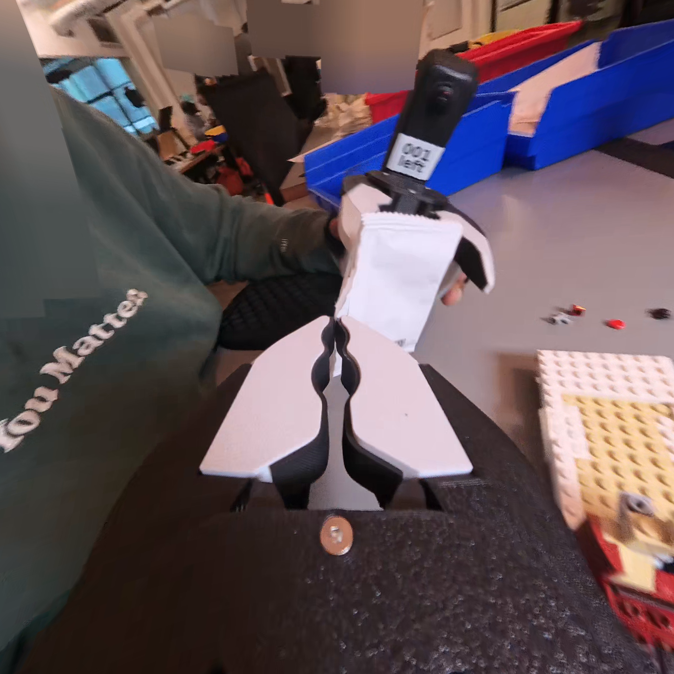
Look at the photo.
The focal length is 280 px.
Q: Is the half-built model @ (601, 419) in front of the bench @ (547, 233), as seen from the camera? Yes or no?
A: Yes.
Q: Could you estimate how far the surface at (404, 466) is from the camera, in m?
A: 0.065m.
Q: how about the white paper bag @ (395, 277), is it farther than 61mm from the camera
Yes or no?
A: Yes.
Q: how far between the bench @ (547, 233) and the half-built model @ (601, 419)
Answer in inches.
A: 9.8in.
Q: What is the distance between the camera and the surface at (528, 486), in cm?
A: 6.1cm.
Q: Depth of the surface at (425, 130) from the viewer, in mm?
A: 226mm.
